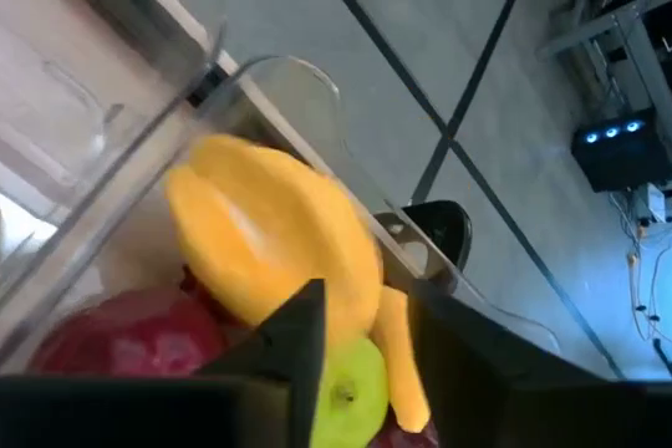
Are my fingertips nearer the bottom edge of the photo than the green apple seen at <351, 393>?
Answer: No.
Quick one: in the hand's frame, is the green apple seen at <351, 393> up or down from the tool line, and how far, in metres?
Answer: Move 0.079 m down.
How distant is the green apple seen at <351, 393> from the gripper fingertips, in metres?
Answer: I estimate 0.092 m.
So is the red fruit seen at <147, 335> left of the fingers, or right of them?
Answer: Should be left.
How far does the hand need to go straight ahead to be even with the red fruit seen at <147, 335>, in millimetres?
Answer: Approximately 6 mm.
